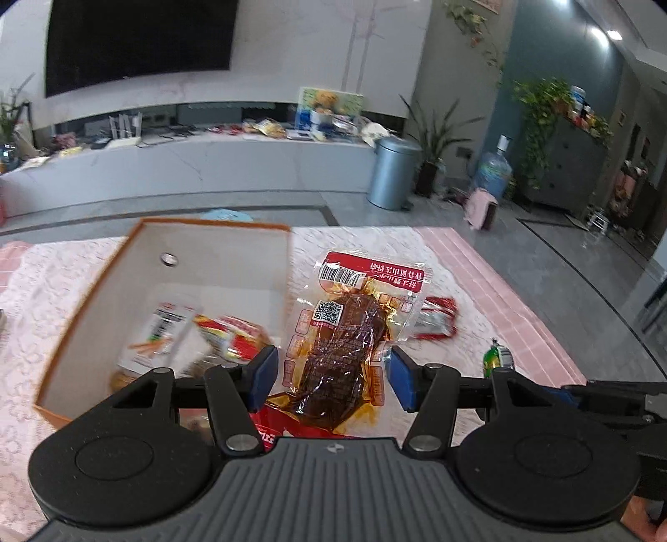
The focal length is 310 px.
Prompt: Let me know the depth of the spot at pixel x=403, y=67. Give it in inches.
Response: Roughly 65.2 in.

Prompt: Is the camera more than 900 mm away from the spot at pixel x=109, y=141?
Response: yes

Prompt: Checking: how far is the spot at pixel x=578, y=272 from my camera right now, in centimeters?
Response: 168.8 cm from the camera.

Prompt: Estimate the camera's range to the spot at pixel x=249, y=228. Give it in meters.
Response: It's roughly 0.389 m from the lens.

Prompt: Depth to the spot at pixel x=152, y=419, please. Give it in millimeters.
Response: Around 61 mm.

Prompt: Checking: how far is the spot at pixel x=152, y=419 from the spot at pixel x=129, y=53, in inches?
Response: That's roughly 75.0 in.

